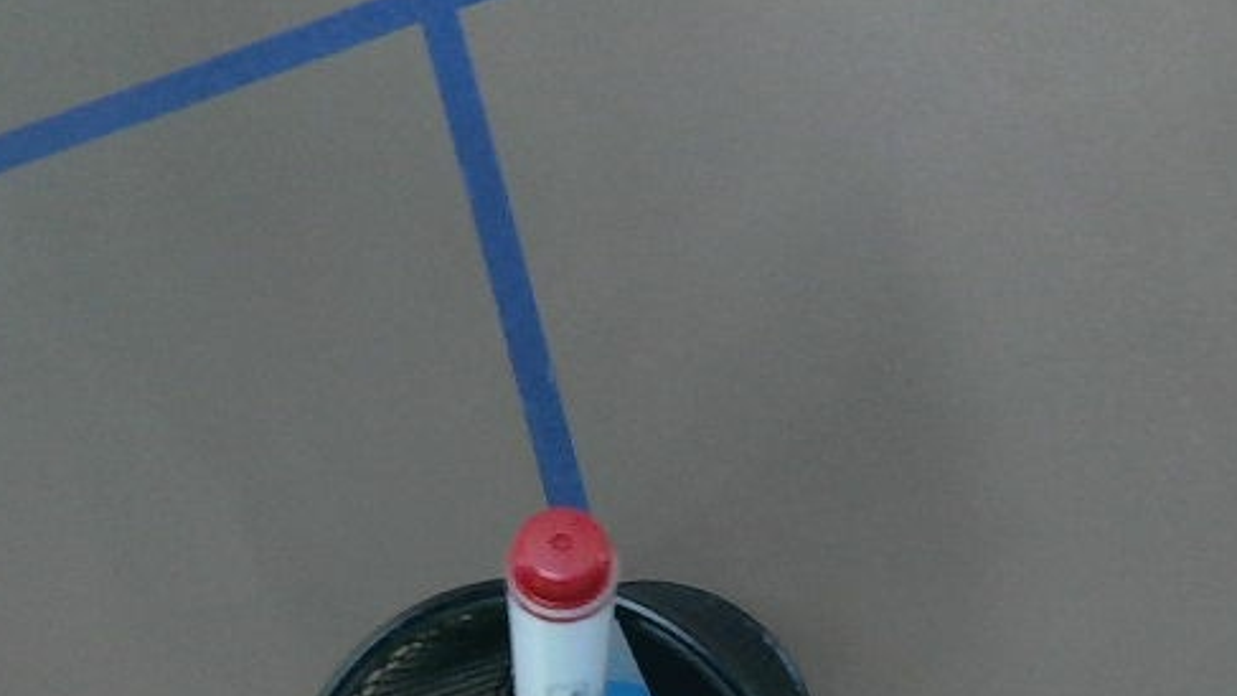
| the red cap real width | 1.5 cm. |
